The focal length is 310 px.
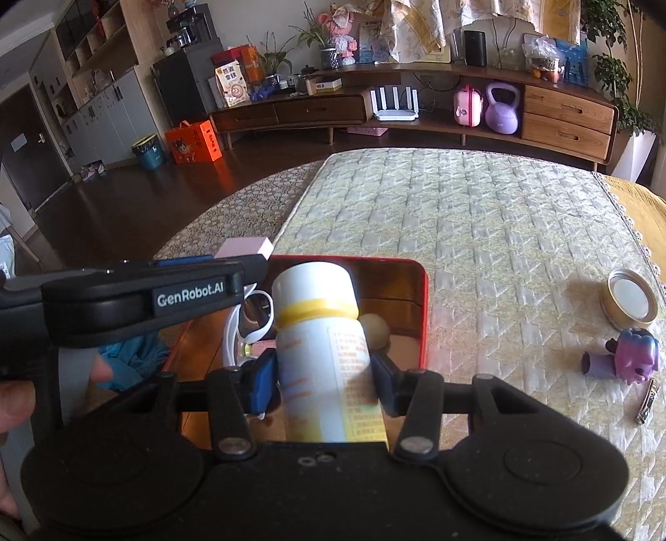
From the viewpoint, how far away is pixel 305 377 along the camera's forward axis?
0.111 m

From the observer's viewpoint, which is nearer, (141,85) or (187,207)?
(187,207)

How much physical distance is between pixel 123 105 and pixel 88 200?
1047 millimetres

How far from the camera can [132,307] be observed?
0.277 feet

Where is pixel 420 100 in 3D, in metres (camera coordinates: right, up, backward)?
(0.542, 1.071, -1.524)

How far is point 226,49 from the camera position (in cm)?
173.4

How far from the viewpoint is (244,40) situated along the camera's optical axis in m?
1.651

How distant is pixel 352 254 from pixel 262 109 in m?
1.786

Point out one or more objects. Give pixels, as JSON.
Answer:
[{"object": "red tray", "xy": [422, 299]}, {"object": "purple toy", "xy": [633, 356]}, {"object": "round tin lid", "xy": [631, 302]}, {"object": "small metal clip", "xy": [647, 401]}, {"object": "yellow band", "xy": [318, 309]}]

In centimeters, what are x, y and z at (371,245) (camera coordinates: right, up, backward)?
(5.0, 4.4, -35.0)

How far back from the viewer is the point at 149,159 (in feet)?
7.355

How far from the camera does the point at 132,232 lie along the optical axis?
1.615 m

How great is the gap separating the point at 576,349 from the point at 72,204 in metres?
4.082

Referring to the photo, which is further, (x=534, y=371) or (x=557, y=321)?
(x=557, y=321)

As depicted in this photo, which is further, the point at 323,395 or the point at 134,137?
the point at 134,137

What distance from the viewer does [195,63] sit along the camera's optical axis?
161.4 centimetres

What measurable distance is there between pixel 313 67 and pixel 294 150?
58.7 centimetres

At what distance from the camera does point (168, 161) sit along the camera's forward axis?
7.582 feet
